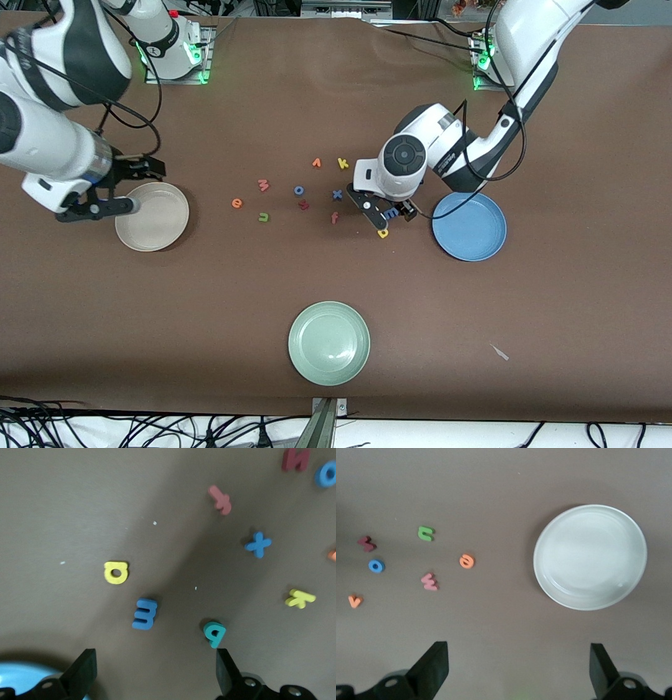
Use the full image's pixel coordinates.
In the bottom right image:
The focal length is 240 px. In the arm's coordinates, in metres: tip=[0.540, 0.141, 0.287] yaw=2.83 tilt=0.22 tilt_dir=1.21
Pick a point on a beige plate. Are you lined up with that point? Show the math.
Beige plate: pixel (591, 556)
Going straight down, the gripper lands at: (530, 540)
Offset right in the picture ≈ 0.109 m
Offset up in the picture ≈ -0.030 m
Picture right, in the arm's axes = (cos(yaw), sin(yaw)) = (cos(2.83), sin(2.83)) = (-0.952, 0.307)
Picture up, in the arm's axes = (-sin(yaw), cos(yaw)) = (-0.307, -0.952)
Move = offset right × picture right + offset up × picture up = 0.109 × (-0.952, 0.307) + (-0.030) × (-0.307, -0.952) = (-0.095, 0.062) m
Goal = tip + move = (0.540, 0.141) + (-0.095, 0.062) = (0.445, 0.203) m
Length of the move = √((-0.095)² + 0.062²) = 0.113 m
Lined up (within 0.02 m)? 0.113 ≥ 0.02, so no
